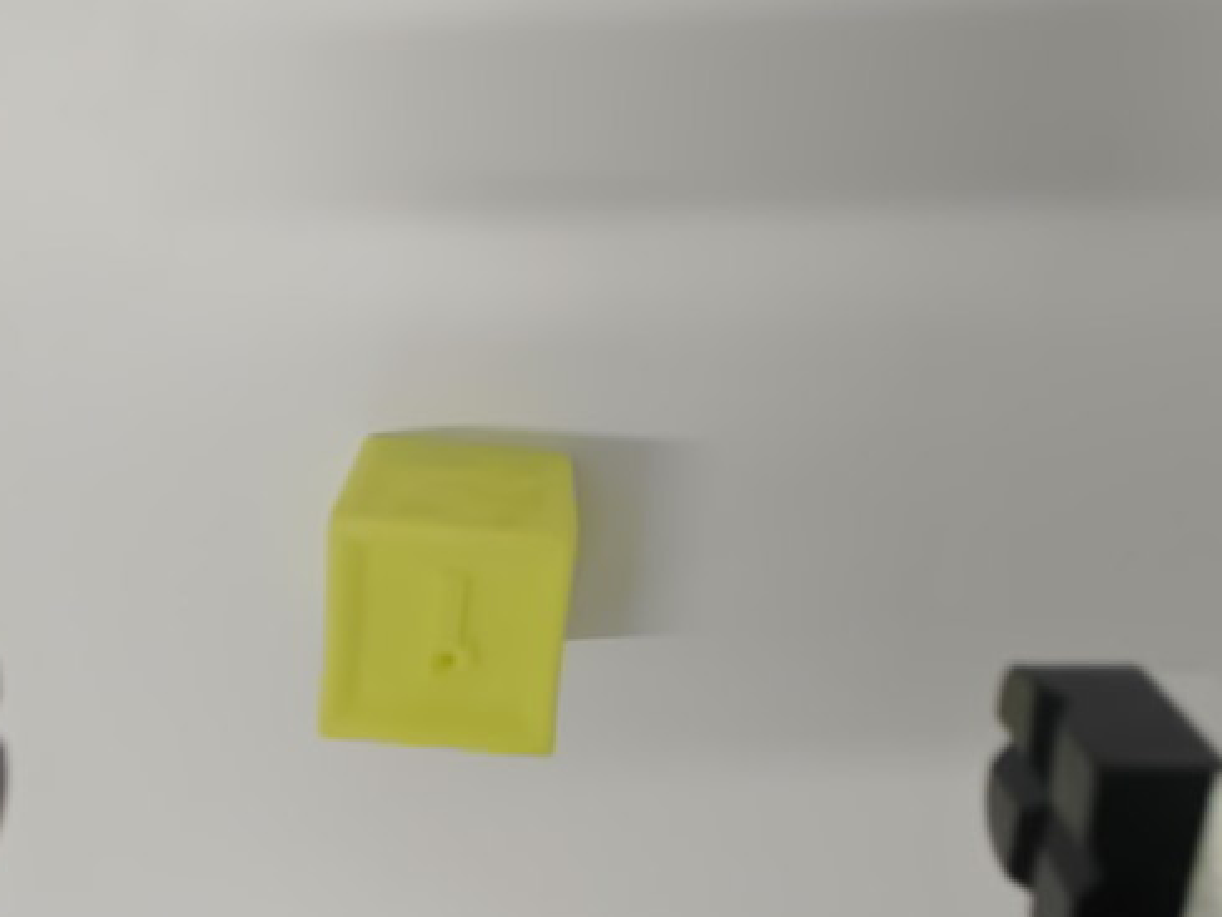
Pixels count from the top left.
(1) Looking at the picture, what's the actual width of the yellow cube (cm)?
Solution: 5.4
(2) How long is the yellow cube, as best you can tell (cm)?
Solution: 7.6
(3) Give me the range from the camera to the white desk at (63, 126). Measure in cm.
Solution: 30.4
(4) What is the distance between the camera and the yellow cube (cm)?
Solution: 27.9
